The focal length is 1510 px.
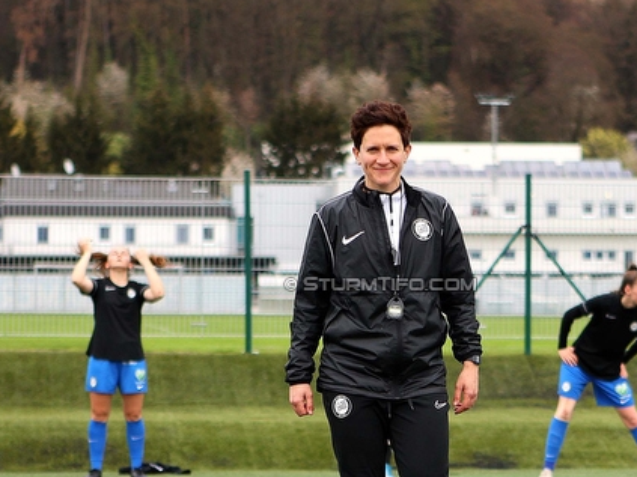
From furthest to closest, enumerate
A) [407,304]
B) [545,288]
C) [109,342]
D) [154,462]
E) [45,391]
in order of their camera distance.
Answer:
[545,288] > [45,391] > [154,462] > [109,342] > [407,304]

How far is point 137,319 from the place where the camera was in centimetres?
1251

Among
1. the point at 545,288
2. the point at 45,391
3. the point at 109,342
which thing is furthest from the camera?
the point at 545,288

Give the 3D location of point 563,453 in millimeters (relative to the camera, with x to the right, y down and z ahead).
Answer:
(2519, 2210, 15347)

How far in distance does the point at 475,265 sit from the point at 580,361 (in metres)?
8.21

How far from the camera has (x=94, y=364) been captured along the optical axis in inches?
490

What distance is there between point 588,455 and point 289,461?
10.1 feet

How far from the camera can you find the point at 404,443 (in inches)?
213

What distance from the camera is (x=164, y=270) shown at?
64.3 ft

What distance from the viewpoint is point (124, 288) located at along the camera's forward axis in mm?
12408

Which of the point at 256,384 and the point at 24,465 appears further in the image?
the point at 256,384

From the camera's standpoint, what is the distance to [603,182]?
2076 cm

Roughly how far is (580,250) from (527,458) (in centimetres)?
660

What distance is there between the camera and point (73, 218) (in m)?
19.5

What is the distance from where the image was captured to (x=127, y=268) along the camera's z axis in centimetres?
1242

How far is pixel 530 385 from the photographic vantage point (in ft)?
58.4

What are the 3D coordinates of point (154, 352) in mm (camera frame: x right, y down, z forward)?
(-1976, 1381, 18254)

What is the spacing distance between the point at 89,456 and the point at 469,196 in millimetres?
12497

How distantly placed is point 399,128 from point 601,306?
6562 millimetres

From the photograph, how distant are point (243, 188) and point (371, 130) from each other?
13418 millimetres

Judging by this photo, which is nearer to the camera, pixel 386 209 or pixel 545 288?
pixel 386 209

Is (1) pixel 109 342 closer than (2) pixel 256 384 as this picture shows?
Yes

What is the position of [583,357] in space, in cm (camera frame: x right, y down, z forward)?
(210, 94, 1187)
